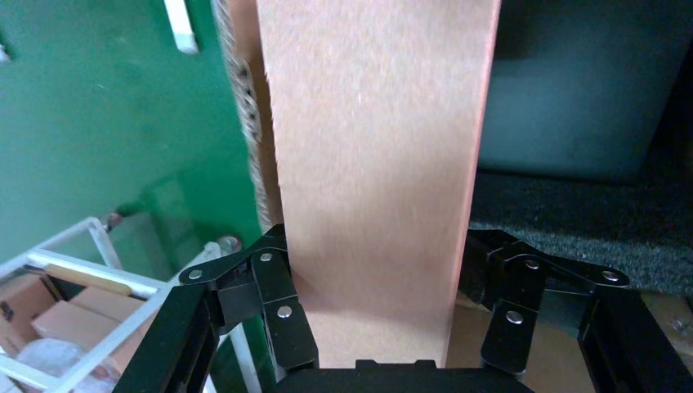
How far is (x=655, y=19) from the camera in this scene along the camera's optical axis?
0.27 meters

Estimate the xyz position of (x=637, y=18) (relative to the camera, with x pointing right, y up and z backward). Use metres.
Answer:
(0.226, 0.142, -0.275)

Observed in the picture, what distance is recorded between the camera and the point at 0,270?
1.42m

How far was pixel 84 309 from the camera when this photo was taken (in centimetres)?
119.6

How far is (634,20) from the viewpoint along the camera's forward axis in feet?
0.91

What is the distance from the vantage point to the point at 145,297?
1264 mm

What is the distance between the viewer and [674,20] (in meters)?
0.27

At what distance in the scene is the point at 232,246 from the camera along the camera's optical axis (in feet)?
5.31

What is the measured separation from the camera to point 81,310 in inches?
46.82

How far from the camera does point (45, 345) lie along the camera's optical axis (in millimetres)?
1082

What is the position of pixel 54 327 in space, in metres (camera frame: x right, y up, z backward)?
(-0.937, -0.403, -1.126)
